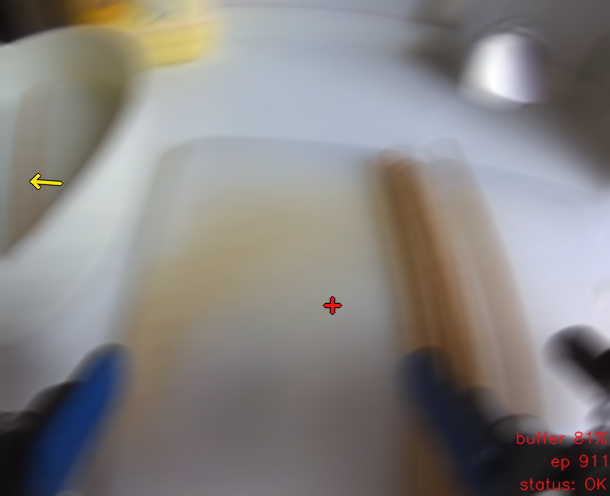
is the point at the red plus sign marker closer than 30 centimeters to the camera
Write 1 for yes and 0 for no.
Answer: 1
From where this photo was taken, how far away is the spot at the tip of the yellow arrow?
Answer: 19.5 centimeters
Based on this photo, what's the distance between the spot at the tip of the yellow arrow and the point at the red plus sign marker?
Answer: 22.0 centimeters
